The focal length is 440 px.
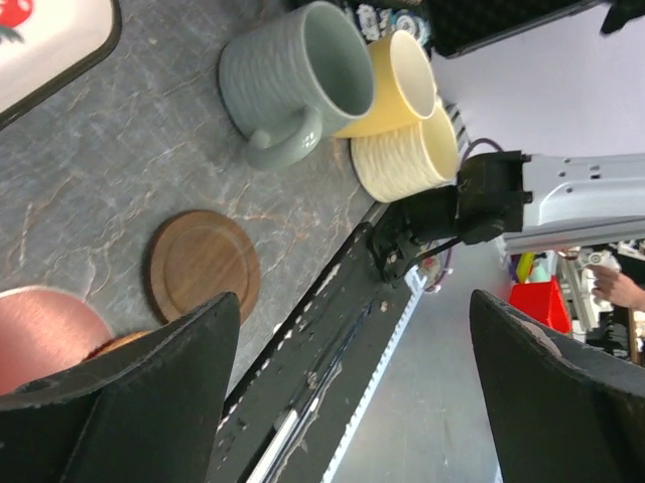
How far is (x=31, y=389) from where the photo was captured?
0.239 ft

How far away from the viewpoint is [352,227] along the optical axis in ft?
1.490

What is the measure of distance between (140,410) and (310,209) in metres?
0.332

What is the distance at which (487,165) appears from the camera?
441mm

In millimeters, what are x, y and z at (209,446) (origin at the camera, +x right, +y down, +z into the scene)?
(-31, 56, 121)

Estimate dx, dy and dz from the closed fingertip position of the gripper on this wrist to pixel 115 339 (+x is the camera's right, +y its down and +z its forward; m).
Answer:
(-0.128, 0.037, 0.110)

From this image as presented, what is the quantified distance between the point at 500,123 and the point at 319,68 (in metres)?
0.466

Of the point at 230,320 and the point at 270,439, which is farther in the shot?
the point at 270,439

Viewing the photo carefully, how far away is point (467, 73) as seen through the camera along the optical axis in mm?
699

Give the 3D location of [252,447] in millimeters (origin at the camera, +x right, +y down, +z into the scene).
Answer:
(-50, 149, 319)

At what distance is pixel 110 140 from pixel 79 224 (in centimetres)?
5.7

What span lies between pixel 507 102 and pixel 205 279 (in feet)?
1.984

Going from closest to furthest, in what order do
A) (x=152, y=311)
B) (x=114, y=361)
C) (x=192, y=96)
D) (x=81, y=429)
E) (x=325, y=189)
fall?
1. (x=81, y=429)
2. (x=114, y=361)
3. (x=152, y=311)
4. (x=192, y=96)
5. (x=325, y=189)

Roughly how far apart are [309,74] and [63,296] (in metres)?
0.200

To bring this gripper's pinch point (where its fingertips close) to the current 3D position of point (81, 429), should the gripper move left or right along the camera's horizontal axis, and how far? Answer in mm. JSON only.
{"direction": "left", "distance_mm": 46}

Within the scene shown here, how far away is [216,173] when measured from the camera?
0.332m

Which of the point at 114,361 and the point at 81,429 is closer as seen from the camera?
the point at 81,429

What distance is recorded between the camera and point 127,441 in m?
0.079

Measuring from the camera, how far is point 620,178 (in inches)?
15.35

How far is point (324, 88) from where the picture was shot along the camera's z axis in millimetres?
380

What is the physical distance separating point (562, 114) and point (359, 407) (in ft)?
1.840

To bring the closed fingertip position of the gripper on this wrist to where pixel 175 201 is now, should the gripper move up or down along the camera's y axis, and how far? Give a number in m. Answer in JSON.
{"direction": "up", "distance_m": 0.046}

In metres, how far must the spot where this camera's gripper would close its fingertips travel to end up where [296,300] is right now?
0.233

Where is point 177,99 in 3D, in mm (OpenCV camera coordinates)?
(-101, -101, 316)

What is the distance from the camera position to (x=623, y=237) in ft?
1.931

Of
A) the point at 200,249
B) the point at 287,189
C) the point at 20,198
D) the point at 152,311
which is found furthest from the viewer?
the point at 287,189

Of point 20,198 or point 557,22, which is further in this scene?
point 557,22
